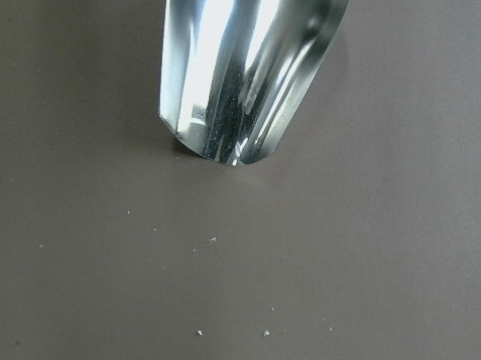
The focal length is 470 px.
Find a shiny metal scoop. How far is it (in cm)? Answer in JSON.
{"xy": [251, 23], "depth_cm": 26.8}
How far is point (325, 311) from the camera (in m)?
0.281
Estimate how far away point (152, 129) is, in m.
0.283
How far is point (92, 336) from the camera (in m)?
0.275
